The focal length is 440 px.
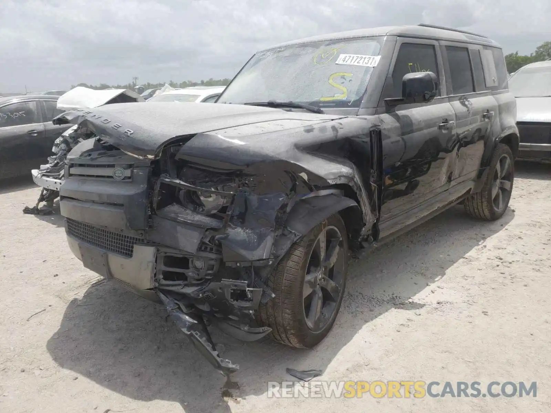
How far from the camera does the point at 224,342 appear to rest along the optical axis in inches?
115

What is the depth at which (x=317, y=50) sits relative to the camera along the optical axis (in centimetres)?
372

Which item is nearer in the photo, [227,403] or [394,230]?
[227,403]

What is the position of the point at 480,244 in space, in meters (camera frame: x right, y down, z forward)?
(2.14, 0.39, 4.59)

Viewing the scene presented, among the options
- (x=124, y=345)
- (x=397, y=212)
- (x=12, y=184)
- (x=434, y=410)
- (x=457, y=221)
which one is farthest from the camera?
(x=12, y=184)

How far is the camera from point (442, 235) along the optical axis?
4.88 metres

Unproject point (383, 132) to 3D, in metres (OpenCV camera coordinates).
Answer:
(0.77, -0.53, 3.13)

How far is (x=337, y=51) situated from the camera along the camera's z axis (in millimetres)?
3572

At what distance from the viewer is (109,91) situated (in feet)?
22.7

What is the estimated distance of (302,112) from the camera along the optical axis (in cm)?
322

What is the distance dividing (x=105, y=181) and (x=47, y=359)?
118 cm

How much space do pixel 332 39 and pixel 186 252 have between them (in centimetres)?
237

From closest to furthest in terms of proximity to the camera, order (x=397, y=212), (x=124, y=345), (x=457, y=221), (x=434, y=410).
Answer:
(x=434, y=410) < (x=124, y=345) < (x=397, y=212) < (x=457, y=221)

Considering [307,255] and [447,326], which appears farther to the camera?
[447,326]

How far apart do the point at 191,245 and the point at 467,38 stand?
12.9ft

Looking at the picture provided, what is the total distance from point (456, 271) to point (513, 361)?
1.36 m

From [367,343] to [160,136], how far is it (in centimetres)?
183

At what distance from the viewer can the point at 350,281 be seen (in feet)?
12.4

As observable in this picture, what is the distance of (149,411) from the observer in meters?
2.29

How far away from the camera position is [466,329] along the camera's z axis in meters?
3.00

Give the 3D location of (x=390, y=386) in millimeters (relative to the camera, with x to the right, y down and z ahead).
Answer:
(643, 1012, 2475)

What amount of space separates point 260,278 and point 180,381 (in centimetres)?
79
